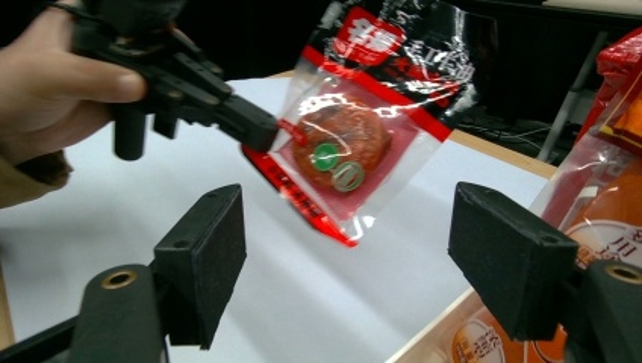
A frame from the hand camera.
the depth at the packet @ [356, 144]? Answer in cm.
Answer: 19.1 cm.
I need the depth offset of the spot at [297, 295] relative to the spot at [311, 210], please. Answer in cm.
Answer: 7.1 cm.
Okay, the spot at [518, 126] versus the spot at [93, 65]: which one's closer to the camera?
Answer: The spot at [93, 65].
I need to know which is nearer the camera, the spot at [87, 121] or the spot at [31, 108].
Answer: The spot at [31, 108].
How far from the camera would you say the spot at [344, 288] is? Answer in cm.
Answer: 27.6 cm.
